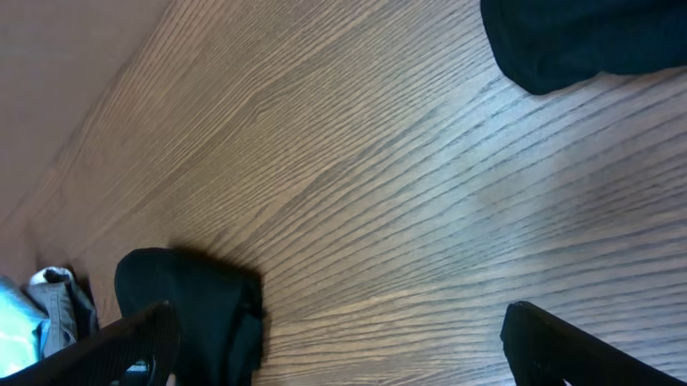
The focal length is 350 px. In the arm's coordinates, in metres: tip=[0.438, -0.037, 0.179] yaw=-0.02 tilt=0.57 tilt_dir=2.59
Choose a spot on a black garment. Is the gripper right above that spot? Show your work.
Black garment: at (561, 41)
Spot straight below the gripper: (464, 205)
Gap right in the picture ≈ 0.052 m
Gap up in the picture ≈ 0.102 m
Picture right, in the arm's axes = (cos(yaw), sin(yaw)) = (cos(-0.02), sin(-0.02)) = (1.000, -0.020)
Picture up, in the arm's axes = (-sin(yaw), cos(yaw)) = (0.020, 1.000)
Move = gap right × picture right + gap up × picture up = 0.052 × (1.000, -0.020) + 0.102 × (0.020, 1.000) = (0.054, 0.101) m
Goal = tip + move = (0.438, -0.037) + (0.054, 0.101) = (0.492, 0.064) m
Distance to move = √(0.054² + 0.101²) = 0.115 m
Lined up (within 0.02 m)? 0.115 ≥ 0.02, so no
